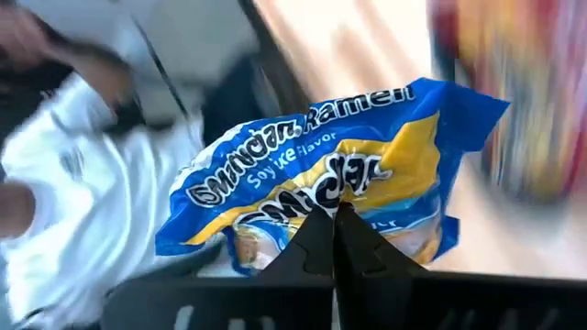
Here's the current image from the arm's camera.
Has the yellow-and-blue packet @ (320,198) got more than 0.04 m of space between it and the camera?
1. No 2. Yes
2.
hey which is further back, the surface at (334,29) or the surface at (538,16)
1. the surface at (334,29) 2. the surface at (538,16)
1.
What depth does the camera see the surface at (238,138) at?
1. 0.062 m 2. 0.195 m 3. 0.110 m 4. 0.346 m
3.
